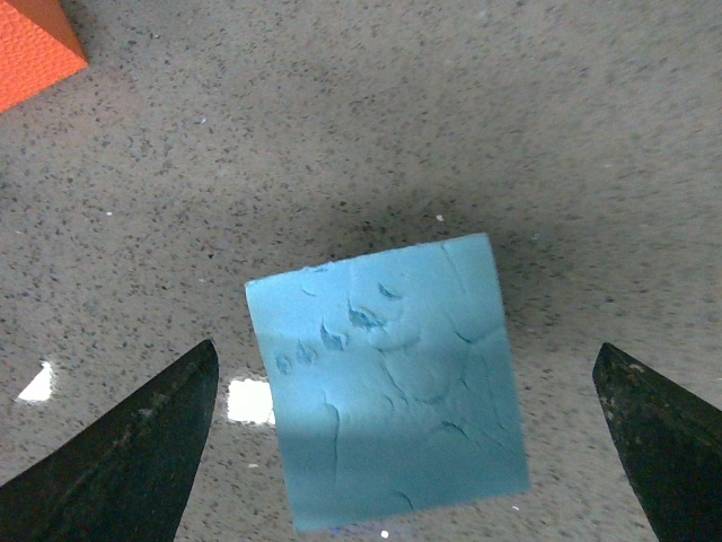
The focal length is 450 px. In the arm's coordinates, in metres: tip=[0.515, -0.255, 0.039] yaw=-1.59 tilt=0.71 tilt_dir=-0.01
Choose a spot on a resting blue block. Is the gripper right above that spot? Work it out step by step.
Resting blue block: pixel (385, 344)
Going straight down, the gripper lands at: (399, 372)
Offset right in the picture ≈ -0.003 m
Offset up in the picture ≈ 0.006 m
Picture right, in the arm's axes = (cos(yaw), sin(yaw)) = (cos(-1.59), sin(-1.59)) = (-0.019, -1.000)
Picture up, in the arm's axes = (-sin(yaw), cos(yaw)) = (1.000, -0.019)
Move = offset right × picture right + offset up × picture up = -0.003 × (-0.019, -1.000) + 0.006 × (1.000, -0.019) = (0.006, 0.003) m
Goal = tip + move = (0.515, -0.255) + (0.006, 0.003) = (0.521, -0.252) m
Distance to move = √(0.006² + 0.003²) = 0.007 m
Lined up (within 0.02 m)? 0.007 < 0.02, so yes
